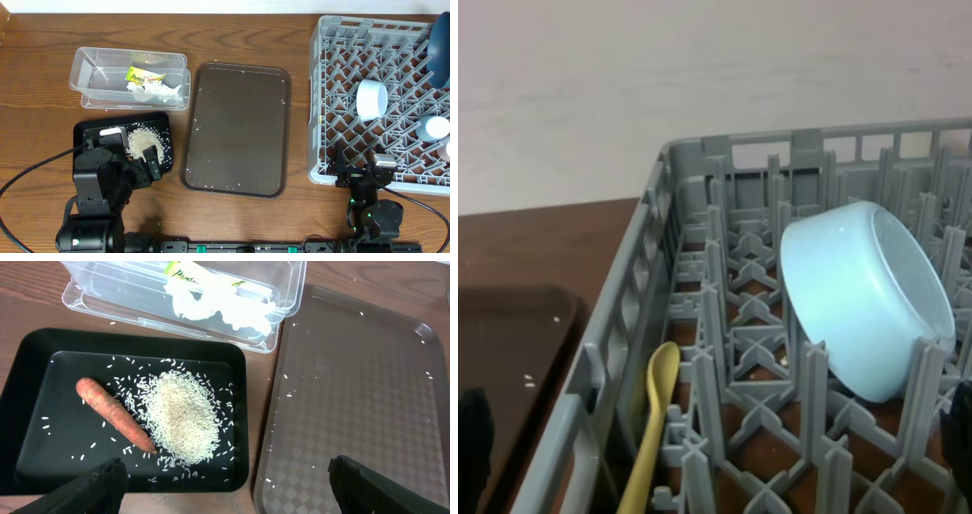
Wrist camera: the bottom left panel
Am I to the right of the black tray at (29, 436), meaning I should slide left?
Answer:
Yes
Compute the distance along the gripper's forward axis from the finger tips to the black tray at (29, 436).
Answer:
5.6 inches
